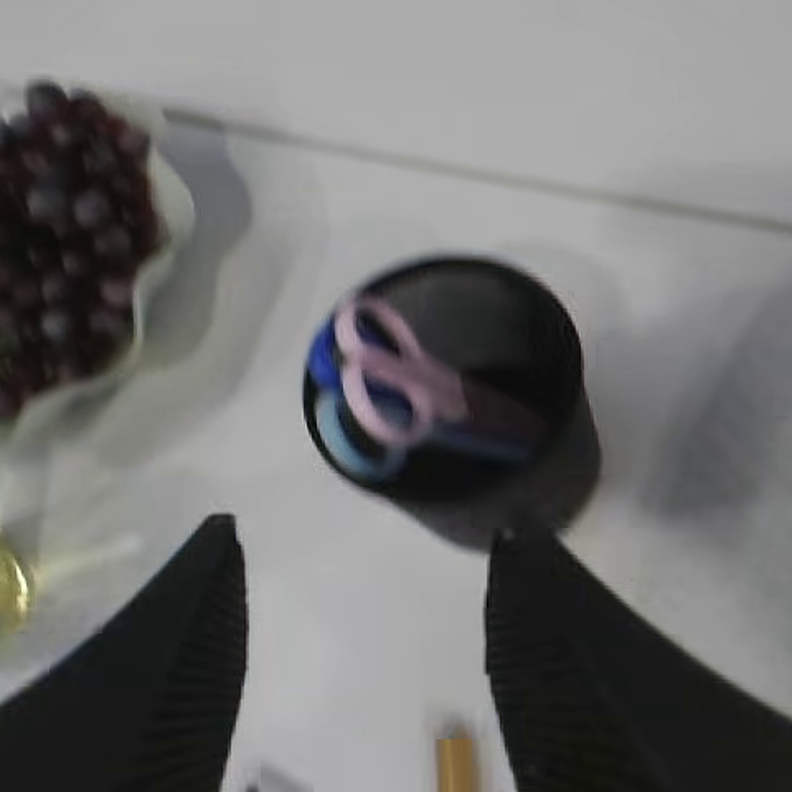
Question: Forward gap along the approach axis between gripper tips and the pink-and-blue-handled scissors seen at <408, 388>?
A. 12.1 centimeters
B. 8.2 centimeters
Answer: A

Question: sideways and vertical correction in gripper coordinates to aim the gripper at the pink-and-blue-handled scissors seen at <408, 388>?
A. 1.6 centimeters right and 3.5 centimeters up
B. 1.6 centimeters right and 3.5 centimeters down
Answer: B

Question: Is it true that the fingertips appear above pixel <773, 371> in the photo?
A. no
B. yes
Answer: A

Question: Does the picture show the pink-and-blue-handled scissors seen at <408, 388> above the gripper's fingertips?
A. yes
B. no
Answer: A

